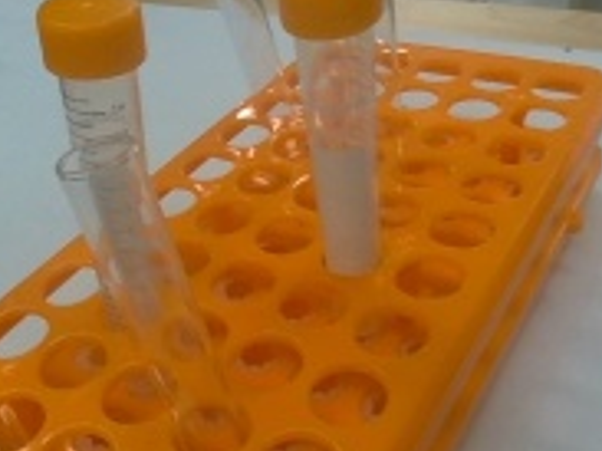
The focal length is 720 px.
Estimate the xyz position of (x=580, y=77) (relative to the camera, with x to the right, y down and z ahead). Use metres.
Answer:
(0.100, -0.053, 0.271)

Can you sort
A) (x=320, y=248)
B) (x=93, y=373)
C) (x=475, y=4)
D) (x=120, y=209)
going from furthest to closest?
(x=475, y=4) → (x=320, y=248) → (x=93, y=373) → (x=120, y=209)

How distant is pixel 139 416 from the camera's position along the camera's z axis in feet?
0.552

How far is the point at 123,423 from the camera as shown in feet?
0.540

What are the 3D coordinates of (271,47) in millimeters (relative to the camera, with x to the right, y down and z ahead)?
(-11, -63, 262)

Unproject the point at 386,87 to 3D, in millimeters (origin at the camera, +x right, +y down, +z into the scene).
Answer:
(32, -53, 283)

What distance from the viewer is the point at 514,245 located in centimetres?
20.1

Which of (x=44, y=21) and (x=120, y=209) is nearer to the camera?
(x=44, y=21)

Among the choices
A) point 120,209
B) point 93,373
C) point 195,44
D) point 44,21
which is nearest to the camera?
point 44,21

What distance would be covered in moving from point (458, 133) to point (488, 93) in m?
0.029

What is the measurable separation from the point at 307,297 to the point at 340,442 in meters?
0.050

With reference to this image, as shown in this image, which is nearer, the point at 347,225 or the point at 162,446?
the point at 162,446

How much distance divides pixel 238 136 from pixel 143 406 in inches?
5.09

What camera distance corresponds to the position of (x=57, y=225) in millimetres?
315

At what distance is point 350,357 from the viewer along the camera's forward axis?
0.172 m

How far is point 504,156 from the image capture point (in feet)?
0.805

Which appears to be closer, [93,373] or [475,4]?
[93,373]

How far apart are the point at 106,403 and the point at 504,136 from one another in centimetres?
15.5

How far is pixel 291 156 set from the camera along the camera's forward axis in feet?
0.845

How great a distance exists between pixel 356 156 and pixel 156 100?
0.258 meters

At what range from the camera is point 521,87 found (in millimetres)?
270

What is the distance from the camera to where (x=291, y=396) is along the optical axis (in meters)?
0.164

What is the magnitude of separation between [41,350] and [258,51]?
13.3cm
